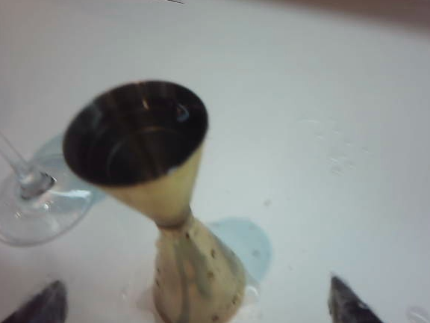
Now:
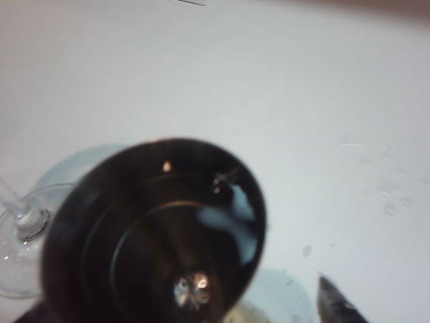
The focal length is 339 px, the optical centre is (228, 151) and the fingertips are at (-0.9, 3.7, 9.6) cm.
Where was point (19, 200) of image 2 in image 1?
[23, 162]
